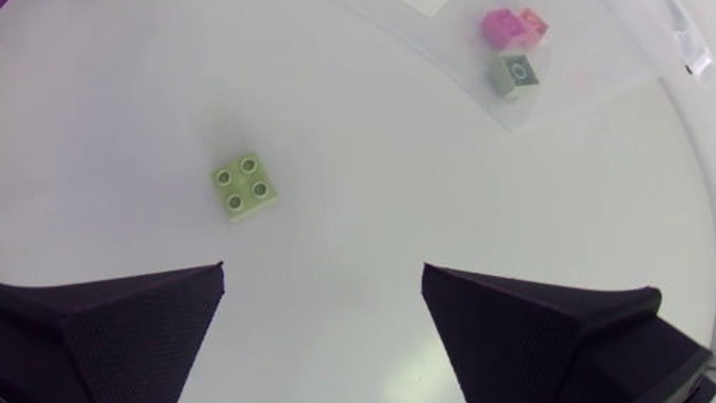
The lime green brick at x=244, y=185 — how wide is it in reality, in cm?
roughly 3.2 cm
Tell me which of the lime green brick at x=244, y=185 and the small pink brick at x=504, y=28 sits nearer to the lens.
the lime green brick
Length of the straight line joining the lime green brick at x=244, y=185 and the small pink brick at x=504, y=28, in cm?
roughly 24.7 cm
